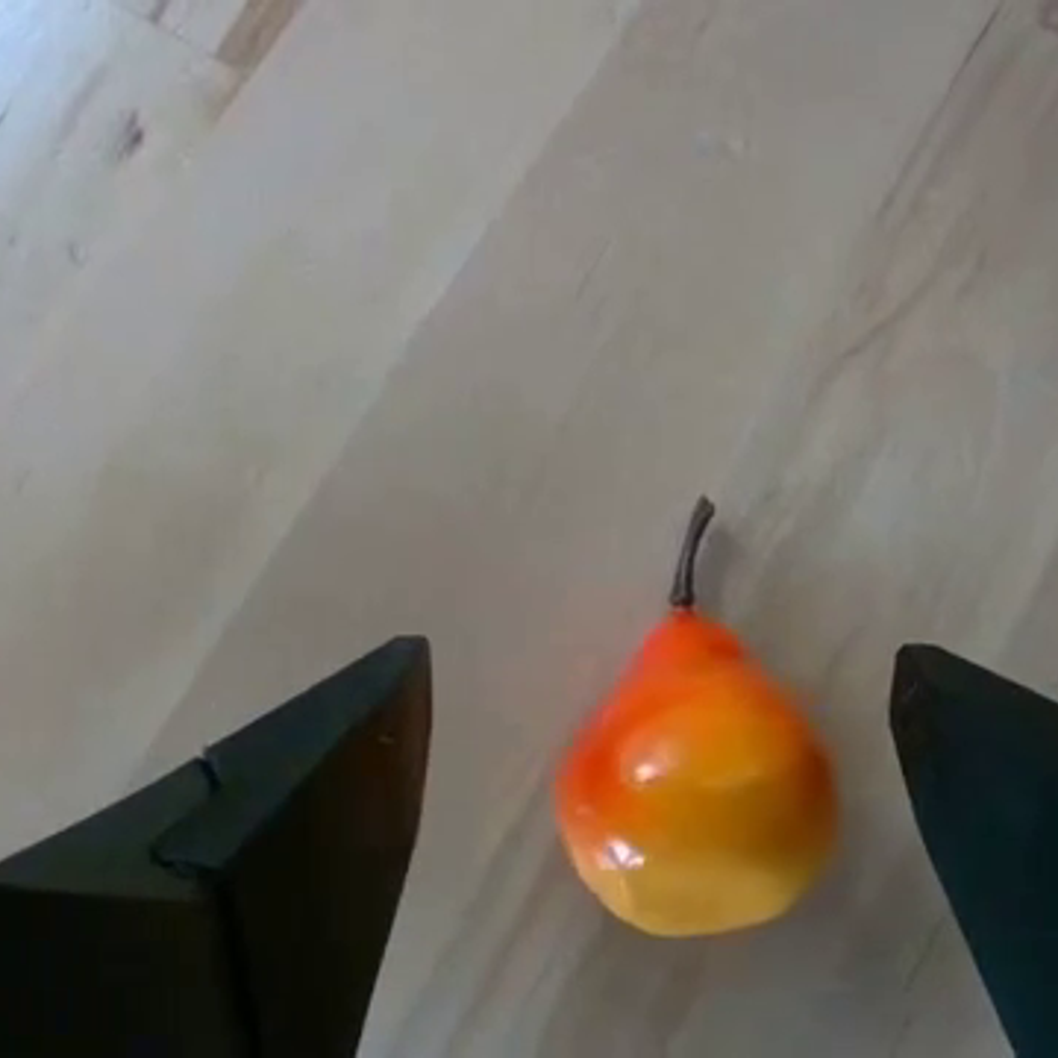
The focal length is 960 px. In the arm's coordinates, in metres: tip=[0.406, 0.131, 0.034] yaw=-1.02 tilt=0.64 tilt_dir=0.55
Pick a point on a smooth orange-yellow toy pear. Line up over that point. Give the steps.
Smooth orange-yellow toy pear: pixel (700, 780)
Going straight down, the gripper lands at: (667, 702)
Gap right in the image ≈ 0.003 m
Gap up in the image ≈ -0.009 m
Image right, in the arm's axes = (cos(yaw), sin(yaw)) = (cos(-1.02), sin(-1.02)) = (0.523, -0.852)
Image up, in the arm's axes = (-sin(yaw), cos(yaw)) = (0.852, 0.523)
Move = gap right * image right + gap up * image up = 0.003 * (0.523, -0.852) + (-0.009) * (0.852, 0.523) = (-0.006, -0.007) m
New position = tip + move = (0.406, 0.131) + (-0.006, -0.007) = (0.400, 0.124) m
Length of the move = sqrt((-0.006)^2 + (-0.007)^2) = 0.009 m
Already lined up (within 0.02 m)? 0.009 < 0.02, so yes
